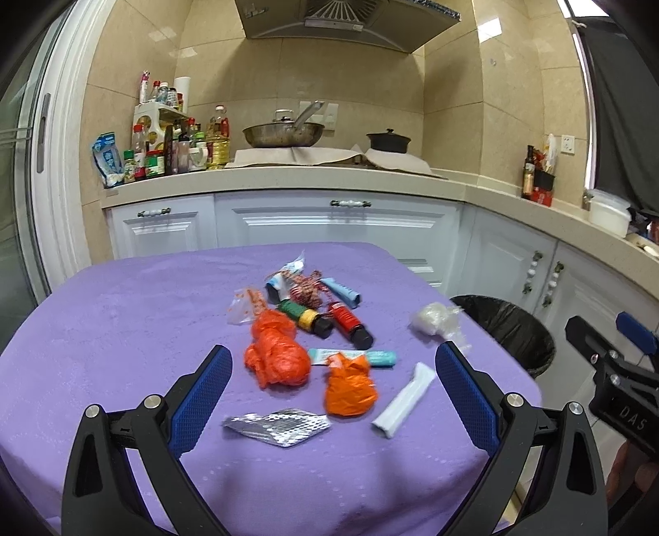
Of the two, the purple tablecloth at (123, 322) and the spot at pixel (216, 372), which is closest to the camera? -> I'd say the spot at pixel (216, 372).
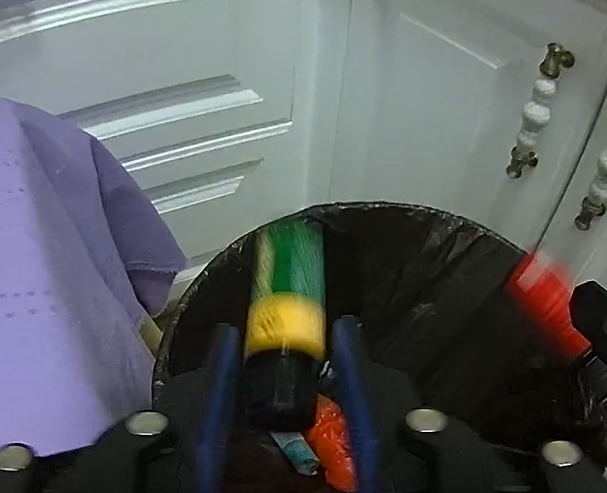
Of the two, the spot at pixel (272, 210) and the spot at pixel (492, 297), which is closest to the camera? -> I'd say the spot at pixel (492, 297).
